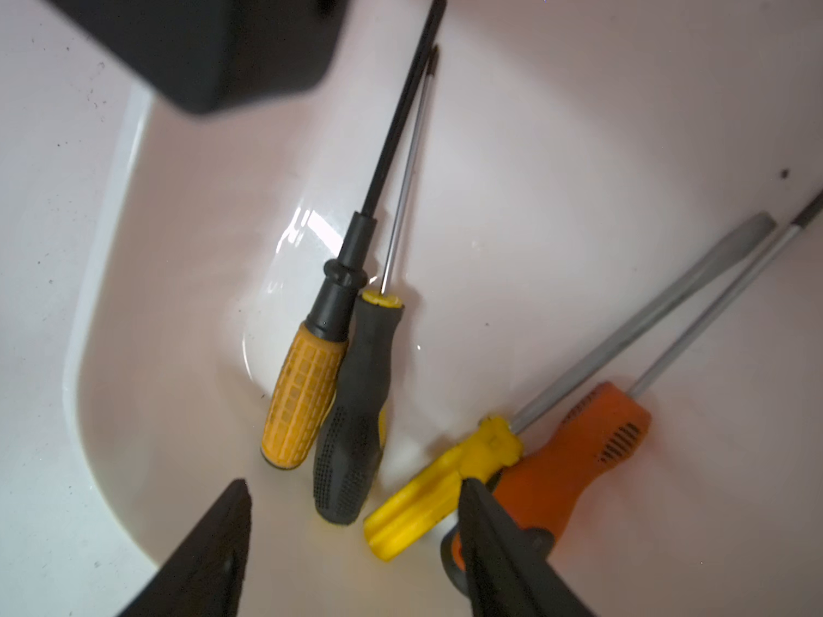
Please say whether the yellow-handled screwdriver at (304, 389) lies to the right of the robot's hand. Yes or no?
no
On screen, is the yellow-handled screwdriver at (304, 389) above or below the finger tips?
In the frame, the yellow-handled screwdriver at (304, 389) is above the finger tips.
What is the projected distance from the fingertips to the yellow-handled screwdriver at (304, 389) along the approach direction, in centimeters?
Roughly 4.6 cm ahead of the tips.
